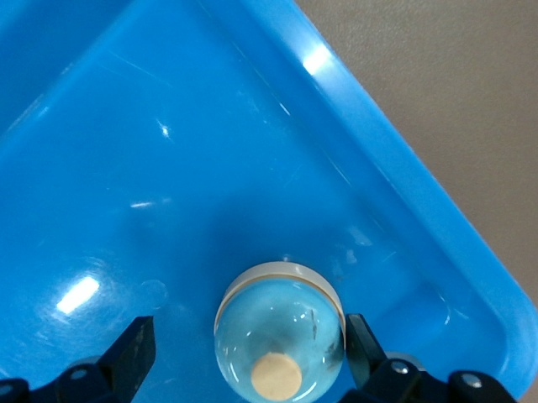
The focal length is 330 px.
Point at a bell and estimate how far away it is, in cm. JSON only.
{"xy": [282, 332], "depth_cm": 12.9}
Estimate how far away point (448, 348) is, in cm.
15.4
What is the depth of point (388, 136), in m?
0.121
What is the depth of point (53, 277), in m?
0.172
